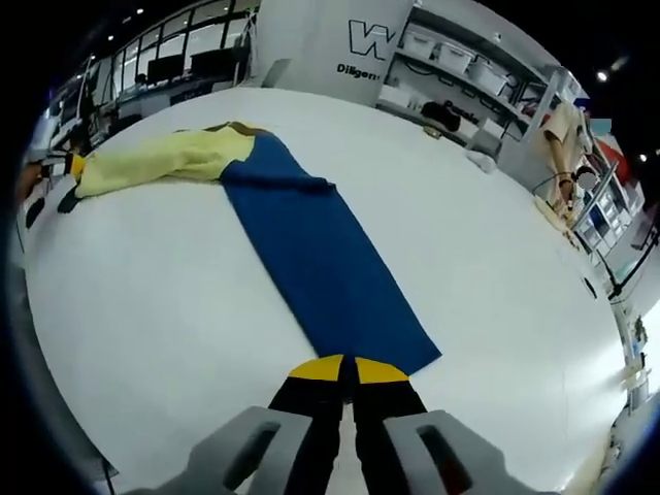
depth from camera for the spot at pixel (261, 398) 4.3 in.
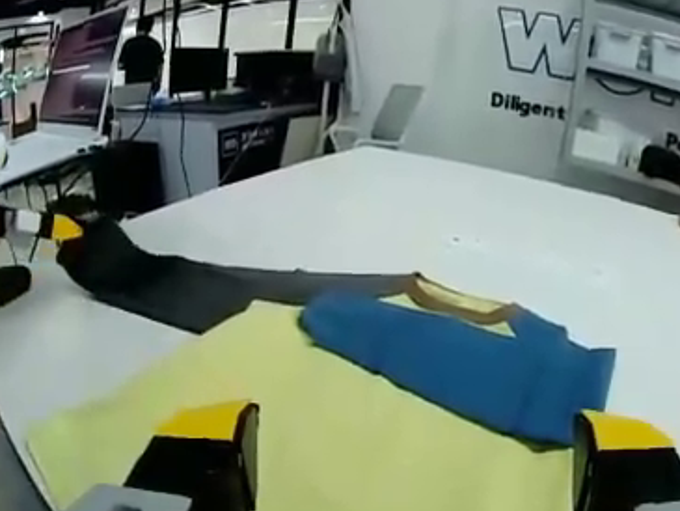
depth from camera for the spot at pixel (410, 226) 24.8 in.
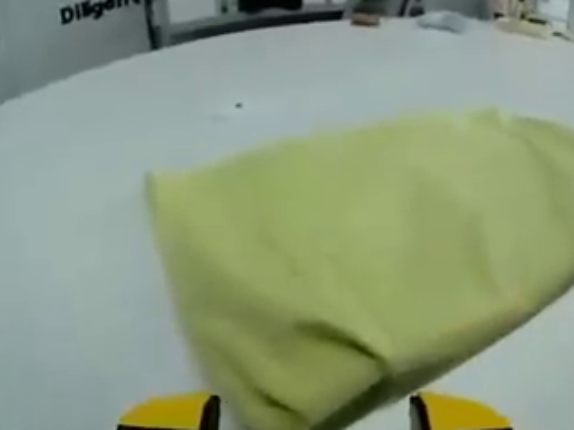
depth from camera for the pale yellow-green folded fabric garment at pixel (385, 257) 7.3 in.
